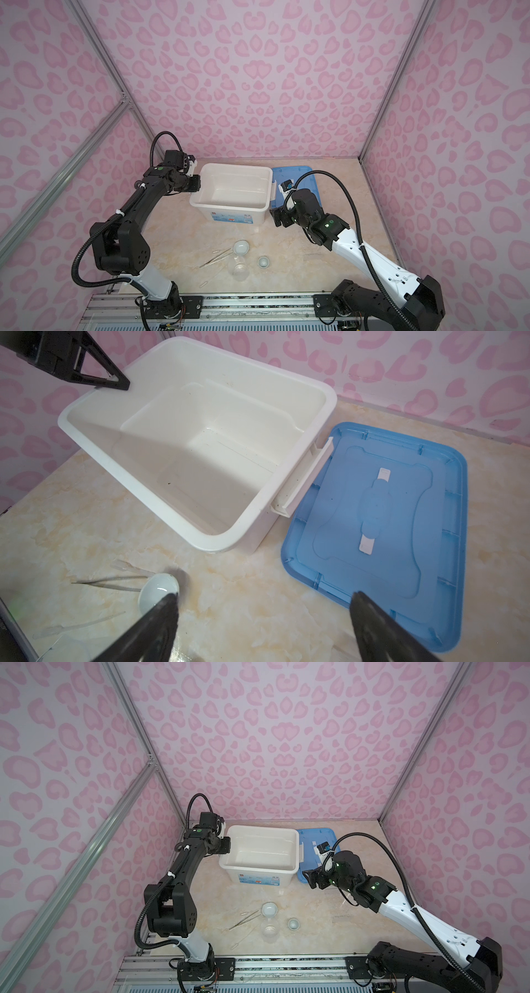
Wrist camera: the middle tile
Align with the flat blue lid seen at (387, 531): left or right?
right

In which lateral direction, left or right, does the round white dish seen at (157, 590) sit relative to the gripper?
left

find the forward offset of the round white dish seen at (157, 590) from the fingertips along the tool axis
Round it.
15 centimetres

Give the along-axis distance from the fingertip plane to the flat blue lid seen at (387, 531). Round it.
19 centimetres

